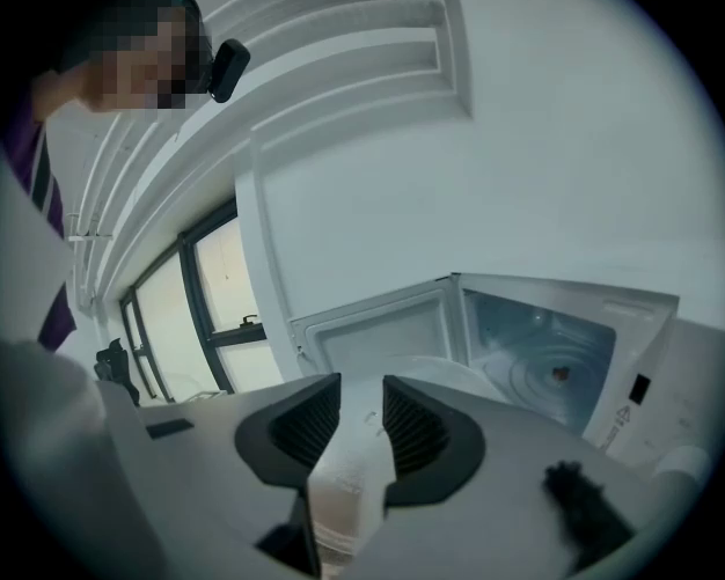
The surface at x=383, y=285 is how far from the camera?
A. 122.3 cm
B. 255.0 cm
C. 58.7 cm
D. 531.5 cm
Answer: C
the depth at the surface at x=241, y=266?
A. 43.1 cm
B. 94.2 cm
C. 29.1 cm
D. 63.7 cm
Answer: B
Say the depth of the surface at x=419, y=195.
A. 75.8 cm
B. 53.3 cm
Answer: B
